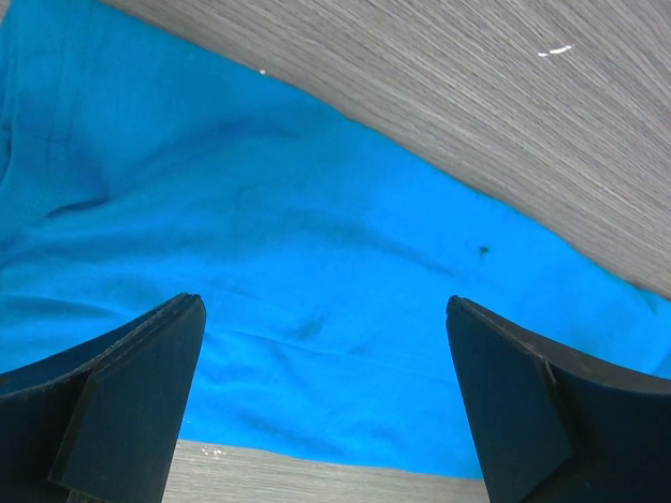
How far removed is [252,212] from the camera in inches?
8.03

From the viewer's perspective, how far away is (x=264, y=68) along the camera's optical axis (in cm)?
18.4

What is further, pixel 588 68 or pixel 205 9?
pixel 588 68

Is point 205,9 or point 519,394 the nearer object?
point 519,394

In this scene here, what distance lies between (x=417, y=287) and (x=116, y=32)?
0.192 metres

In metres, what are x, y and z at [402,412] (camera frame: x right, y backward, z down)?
(0.045, -0.283, 0.108)

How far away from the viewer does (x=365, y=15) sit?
0.189 meters

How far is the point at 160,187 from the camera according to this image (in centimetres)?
18.6

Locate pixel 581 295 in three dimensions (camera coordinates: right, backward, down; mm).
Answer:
(174, -297, 31)

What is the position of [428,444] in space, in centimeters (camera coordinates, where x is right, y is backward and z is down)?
(6.7, -30.2, 13.9)

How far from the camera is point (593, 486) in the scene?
2.78 inches

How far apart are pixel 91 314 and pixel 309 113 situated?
0.138m

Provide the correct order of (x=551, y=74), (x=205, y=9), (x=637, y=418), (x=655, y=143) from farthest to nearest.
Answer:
(x=655, y=143) → (x=551, y=74) → (x=205, y=9) → (x=637, y=418)

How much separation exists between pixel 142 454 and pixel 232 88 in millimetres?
144

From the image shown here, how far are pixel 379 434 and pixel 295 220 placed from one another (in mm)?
164

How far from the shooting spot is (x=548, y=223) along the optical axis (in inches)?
10.55

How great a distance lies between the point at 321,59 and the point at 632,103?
0.199 metres

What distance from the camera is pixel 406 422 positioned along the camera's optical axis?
287mm

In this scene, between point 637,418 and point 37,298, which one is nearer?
point 637,418

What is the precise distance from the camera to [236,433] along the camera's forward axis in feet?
0.807

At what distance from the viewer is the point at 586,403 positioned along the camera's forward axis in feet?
0.226

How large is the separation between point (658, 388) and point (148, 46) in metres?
0.190

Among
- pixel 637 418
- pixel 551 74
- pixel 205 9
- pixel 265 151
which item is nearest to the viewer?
pixel 637 418
